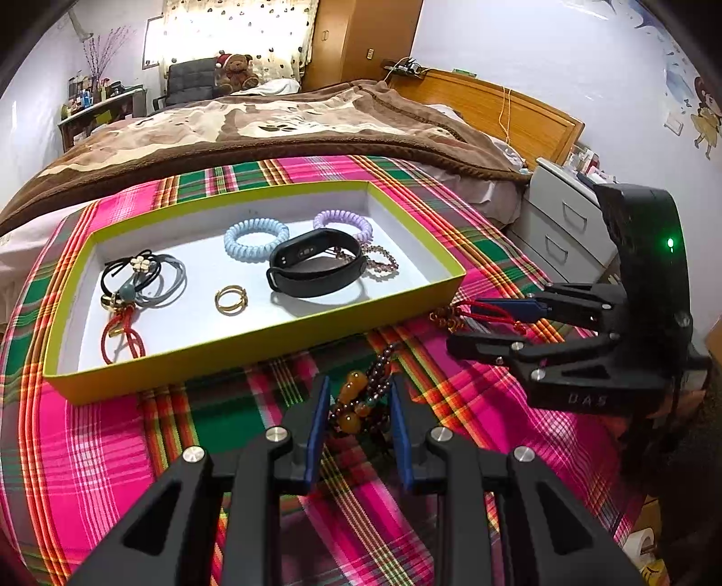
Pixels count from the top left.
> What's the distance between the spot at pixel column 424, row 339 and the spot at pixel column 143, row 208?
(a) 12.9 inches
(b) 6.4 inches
a
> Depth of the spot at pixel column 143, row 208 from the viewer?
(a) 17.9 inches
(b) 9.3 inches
b
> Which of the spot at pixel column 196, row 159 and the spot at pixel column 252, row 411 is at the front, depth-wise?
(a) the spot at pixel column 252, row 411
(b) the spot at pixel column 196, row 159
a
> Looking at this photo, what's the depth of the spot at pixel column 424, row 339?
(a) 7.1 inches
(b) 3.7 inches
a
